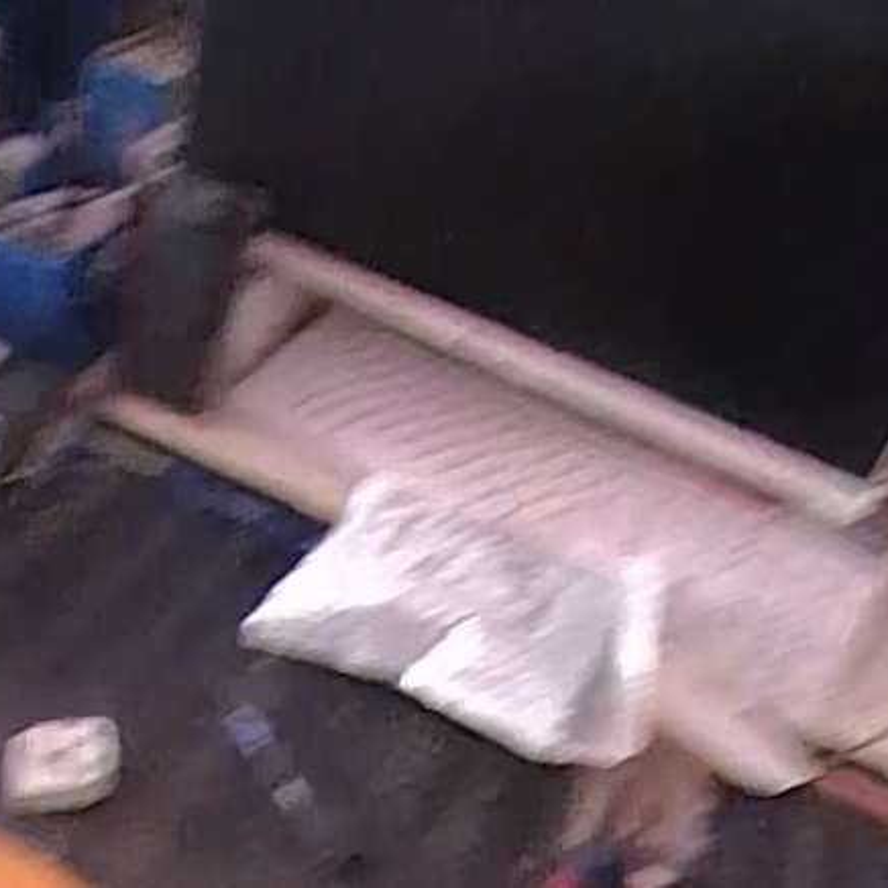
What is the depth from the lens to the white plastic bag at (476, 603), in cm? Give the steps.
Edges: (250, 613), (649, 742)
True size across the view ~ 25.2 cm
Size in the image = sqrt((649 - 250)**2 + (742 - 613)**2) = 419 px
Focal length ~ 1210 px
Distance = focal length * true size / size in the image = 1210 * 25.2 / 419 = 72.8 cm
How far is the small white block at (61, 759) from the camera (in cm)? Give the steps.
Edges: (1, 765), (121, 765)
True size across the view ~ 6.4 cm
Size in the image = 121 - 1 = 120 px
Distance = focal length * true size / size in the image = 1210 * 6.4 / 120 = 64.5 cm
